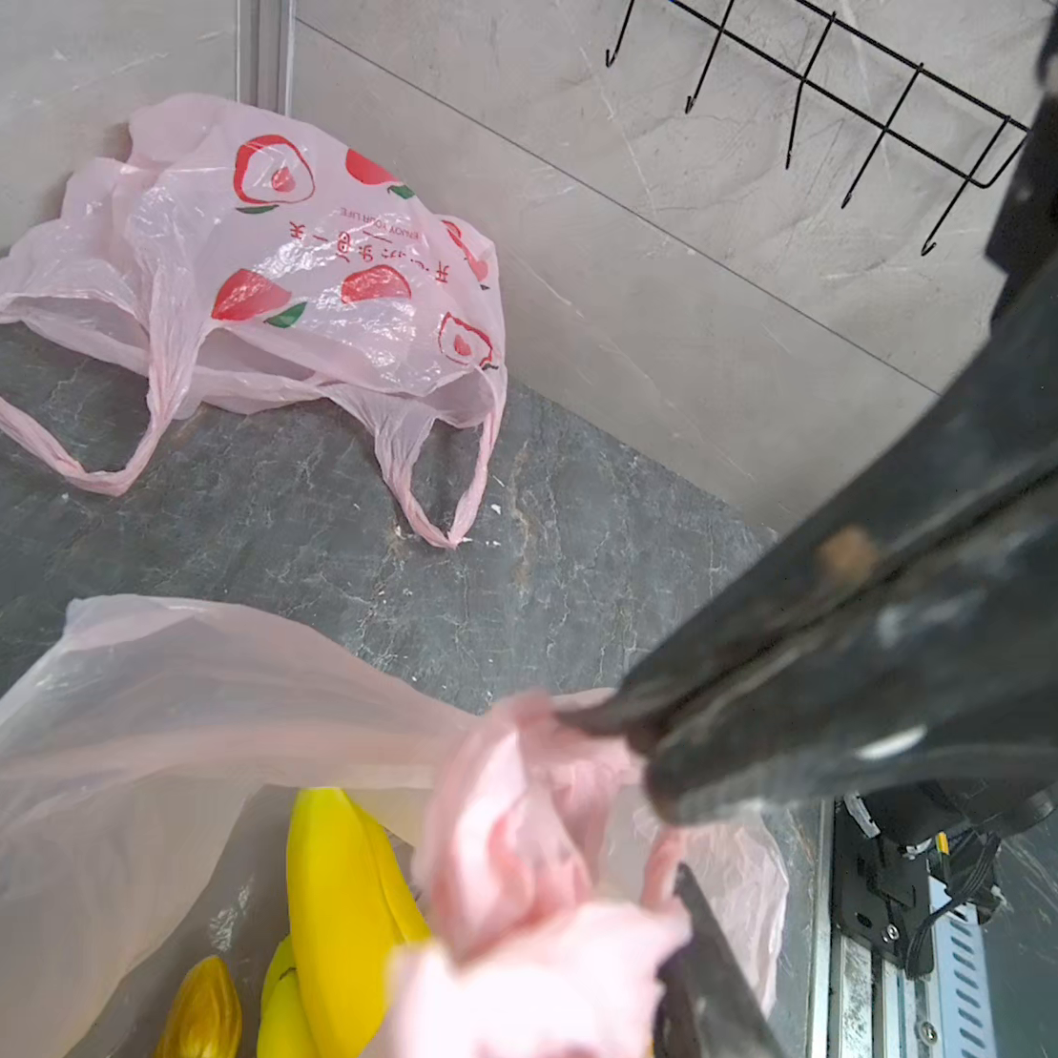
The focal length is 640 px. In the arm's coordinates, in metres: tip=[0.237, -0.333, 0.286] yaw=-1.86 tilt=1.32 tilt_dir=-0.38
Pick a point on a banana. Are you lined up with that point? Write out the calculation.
Banana: pixel (341, 913)
Going straight down, the gripper lands: below the image
Offset right in the image: about -0.037 m
Offset up in the image: about 0.054 m
Image right, in the arm's axes = (cos(yaw), sin(yaw)) = (cos(-1.86), sin(-1.86)) = (-0.285, -0.958)
Image up, in the arm's axes = (-sin(yaw), cos(yaw)) = (0.958, -0.285)
Move = offset right * image right + offset up * image up = -0.037 * (-0.285, -0.958) + 0.054 * (0.958, -0.285) = (0.062, 0.020) m
Goal = tip + move = (0.237, -0.333) + (0.062, 0.020) = (0.299, -0.313) m
Length of the move = sqrt(0.062^2 + 0.020^2) = 0.065 m
Lined up (within 0.02 m)? 0.065 >= 0.02, so no
